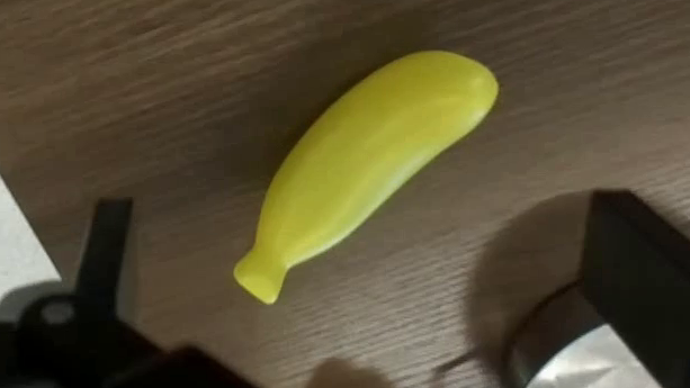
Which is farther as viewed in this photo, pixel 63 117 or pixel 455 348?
pixel 455 348

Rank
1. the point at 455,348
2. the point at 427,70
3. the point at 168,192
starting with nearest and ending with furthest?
the point at 427,70 < the point at 168,192 < the point at 455,348

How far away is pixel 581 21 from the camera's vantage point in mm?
270

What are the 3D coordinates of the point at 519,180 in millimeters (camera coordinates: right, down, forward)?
(59, -5, 296)

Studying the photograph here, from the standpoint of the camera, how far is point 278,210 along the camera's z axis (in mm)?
280

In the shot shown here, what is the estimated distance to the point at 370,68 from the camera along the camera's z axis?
273mm

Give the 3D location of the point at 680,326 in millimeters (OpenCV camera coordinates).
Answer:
(48, 19, 131)

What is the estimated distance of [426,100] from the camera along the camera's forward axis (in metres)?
0.265

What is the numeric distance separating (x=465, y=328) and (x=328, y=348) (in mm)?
53

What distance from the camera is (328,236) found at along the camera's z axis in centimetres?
28.6

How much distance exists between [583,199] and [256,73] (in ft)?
0.405

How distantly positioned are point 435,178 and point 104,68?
120mm

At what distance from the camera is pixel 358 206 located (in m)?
0.282

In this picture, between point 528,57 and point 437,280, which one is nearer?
point 528,57

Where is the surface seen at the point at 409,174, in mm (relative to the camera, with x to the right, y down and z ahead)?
(21, -7, 282)

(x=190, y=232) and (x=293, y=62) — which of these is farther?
(x=190, y=232)

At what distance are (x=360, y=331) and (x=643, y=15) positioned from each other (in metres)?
0.151

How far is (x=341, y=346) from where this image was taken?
1.091 ft

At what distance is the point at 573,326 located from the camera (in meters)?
0.309

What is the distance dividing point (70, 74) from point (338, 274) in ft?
0.404

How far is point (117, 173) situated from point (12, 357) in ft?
0.602

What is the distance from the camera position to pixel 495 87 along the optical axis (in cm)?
26.7

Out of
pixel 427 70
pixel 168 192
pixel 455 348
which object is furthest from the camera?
pixel 455 348
